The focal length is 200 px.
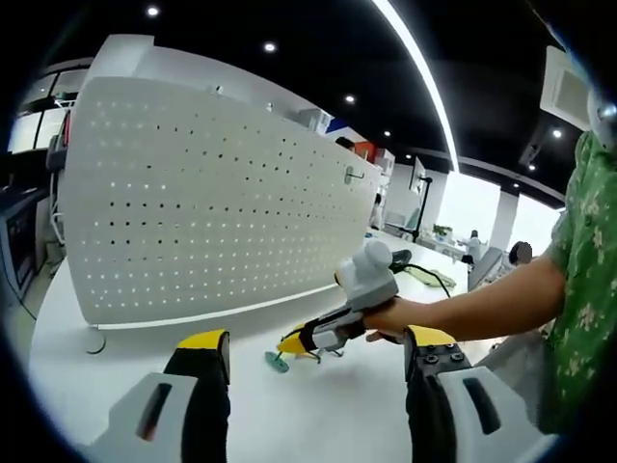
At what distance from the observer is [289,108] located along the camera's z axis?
287.4 centimetres

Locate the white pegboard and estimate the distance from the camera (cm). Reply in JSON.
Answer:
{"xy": [212, 207], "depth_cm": 27.6}

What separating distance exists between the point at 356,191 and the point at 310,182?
16.8 centimetres

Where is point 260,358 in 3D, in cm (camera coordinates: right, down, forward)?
(-8.3, 19.1, 27.2)

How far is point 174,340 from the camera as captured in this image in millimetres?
239

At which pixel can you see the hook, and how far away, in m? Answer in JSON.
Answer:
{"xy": [278, 361], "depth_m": 0.270}

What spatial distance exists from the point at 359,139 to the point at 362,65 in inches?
93.96

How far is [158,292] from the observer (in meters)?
0.242

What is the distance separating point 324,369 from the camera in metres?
0.278

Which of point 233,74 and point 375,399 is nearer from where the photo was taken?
point 375,399

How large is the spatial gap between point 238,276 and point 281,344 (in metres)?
0.152

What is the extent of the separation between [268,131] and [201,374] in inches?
12.84

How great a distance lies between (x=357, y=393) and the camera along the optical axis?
236mm

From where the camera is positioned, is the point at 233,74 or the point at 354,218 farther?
the point at 233,74

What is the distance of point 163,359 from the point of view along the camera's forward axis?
193 millimetres

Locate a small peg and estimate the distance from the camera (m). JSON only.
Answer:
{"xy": [353, 176], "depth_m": 0.470}

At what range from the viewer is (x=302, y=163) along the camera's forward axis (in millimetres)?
366

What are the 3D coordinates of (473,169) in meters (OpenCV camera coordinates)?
(4.266, -1.786, 3.953)

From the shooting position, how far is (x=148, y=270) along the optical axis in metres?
0.224

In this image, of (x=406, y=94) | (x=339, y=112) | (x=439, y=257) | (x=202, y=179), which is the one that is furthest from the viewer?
(x=339, y=112)
